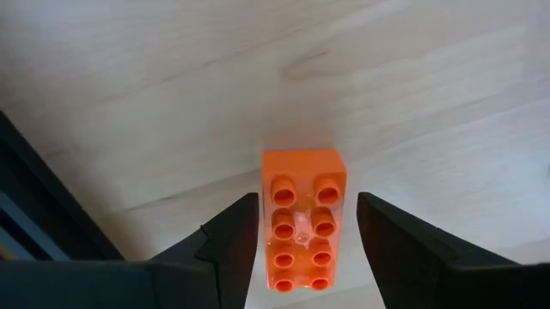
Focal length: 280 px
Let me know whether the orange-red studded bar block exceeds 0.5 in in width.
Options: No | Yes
Yes

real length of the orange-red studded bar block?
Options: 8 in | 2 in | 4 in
2 in

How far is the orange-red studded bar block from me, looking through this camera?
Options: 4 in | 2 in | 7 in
4 in

